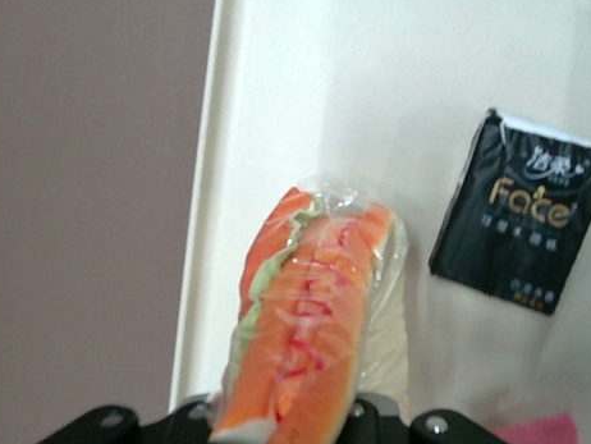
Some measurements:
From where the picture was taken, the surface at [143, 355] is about 26.5 cm away.
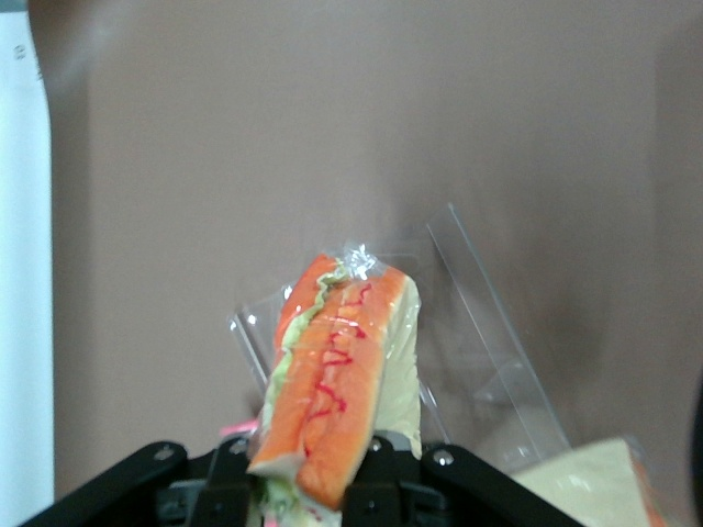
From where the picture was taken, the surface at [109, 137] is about 48.8 cm away.
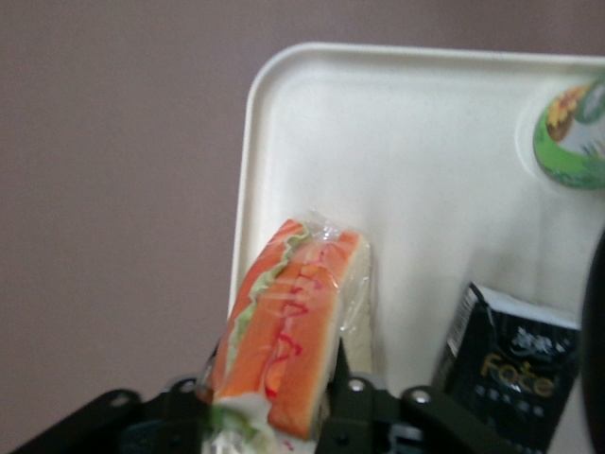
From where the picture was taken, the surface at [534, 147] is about 18.0 cm away.
